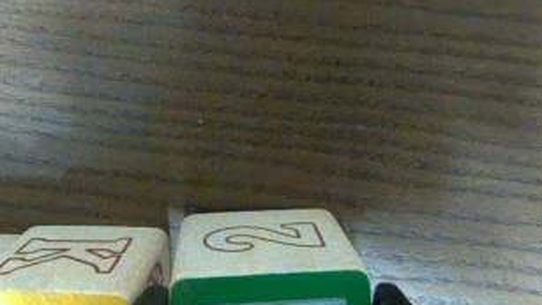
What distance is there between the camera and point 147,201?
0.381ft

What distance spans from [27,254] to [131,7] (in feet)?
0.162

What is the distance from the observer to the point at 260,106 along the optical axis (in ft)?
0.365

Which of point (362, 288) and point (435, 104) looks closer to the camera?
point (362, 288)

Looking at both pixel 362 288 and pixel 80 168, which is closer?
pixel 362 288

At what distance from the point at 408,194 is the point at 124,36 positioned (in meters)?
0.064

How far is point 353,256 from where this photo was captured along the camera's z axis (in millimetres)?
87

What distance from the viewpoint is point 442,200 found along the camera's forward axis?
11.5 centimetres

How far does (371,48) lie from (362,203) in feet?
0.100

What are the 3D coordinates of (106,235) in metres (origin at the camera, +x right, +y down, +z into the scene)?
(-0.032, 0.016, 0.111)

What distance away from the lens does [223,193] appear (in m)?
0.115

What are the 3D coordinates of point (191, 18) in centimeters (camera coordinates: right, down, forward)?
(-1.5, -2.6, 10.8)

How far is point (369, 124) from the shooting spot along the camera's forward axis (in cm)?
11.2

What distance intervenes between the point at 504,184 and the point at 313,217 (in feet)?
0.128

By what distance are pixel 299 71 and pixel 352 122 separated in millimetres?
14

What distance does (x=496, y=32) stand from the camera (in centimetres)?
10.7

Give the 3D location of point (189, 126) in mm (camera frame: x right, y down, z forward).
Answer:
(-16, -5, 112)

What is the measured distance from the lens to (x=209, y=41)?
0.109 metres

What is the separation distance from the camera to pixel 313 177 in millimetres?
114

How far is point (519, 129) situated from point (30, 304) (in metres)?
0.092

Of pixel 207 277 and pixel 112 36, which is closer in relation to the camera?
pixel 207 277
